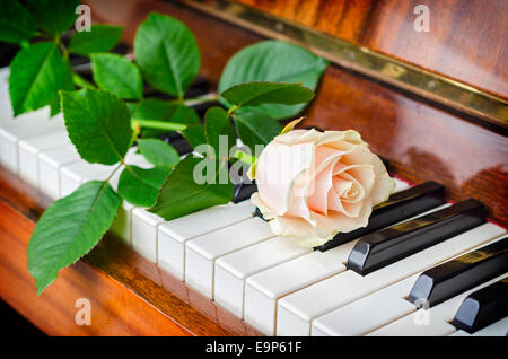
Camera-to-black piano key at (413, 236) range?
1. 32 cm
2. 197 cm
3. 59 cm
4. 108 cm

3. 59 cm

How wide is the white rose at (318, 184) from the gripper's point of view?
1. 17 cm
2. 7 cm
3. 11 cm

2. 7 cm

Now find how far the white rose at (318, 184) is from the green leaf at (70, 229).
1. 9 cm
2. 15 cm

2. 15 cm

